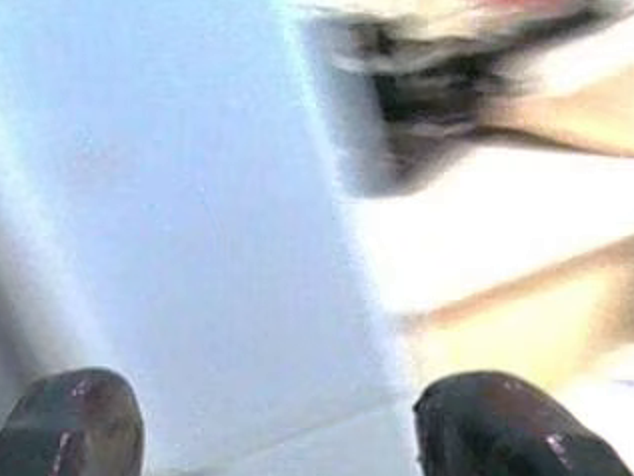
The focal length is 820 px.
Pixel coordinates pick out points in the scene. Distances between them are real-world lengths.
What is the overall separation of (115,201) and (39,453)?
0.250m

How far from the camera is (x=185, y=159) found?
1.044 ft

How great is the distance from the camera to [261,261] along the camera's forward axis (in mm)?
337

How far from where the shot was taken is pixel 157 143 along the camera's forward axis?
31.4cm

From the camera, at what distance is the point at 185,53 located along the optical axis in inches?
12.20

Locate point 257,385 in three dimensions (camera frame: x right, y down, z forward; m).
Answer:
(-0.027, 0.065, 0.351)

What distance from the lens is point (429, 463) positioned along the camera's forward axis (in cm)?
10.2

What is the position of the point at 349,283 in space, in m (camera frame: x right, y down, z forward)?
(0.013, 0.020, 0.351)

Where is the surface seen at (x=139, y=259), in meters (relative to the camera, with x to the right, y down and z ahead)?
(-0.072, 0.009, 0.321)

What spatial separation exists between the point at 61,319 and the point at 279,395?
0.334 feet

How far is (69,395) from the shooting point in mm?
86

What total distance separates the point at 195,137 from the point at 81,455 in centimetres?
25.4

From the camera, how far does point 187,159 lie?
0.318 m

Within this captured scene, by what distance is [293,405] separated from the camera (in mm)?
359

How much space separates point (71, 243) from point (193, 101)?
7.2 centimetres

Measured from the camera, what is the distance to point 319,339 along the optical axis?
354 millimetres

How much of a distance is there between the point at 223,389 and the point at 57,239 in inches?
3.82
